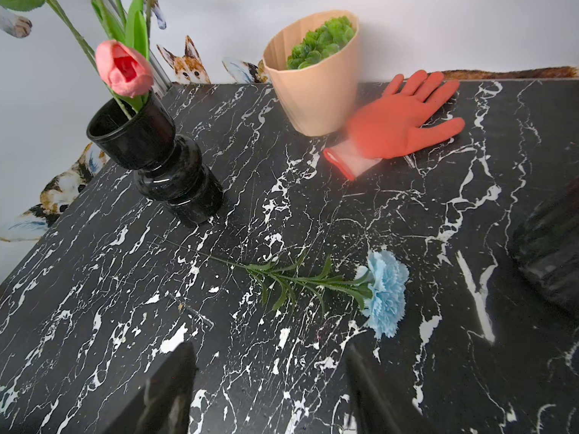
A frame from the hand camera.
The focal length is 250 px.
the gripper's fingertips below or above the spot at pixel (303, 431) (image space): Above.
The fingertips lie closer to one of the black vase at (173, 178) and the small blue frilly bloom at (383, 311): the small blue frilly bloom.
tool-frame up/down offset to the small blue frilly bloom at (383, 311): 0.081 m down.
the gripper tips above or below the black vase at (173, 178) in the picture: Below.
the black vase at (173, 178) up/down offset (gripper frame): 0.030 m down.
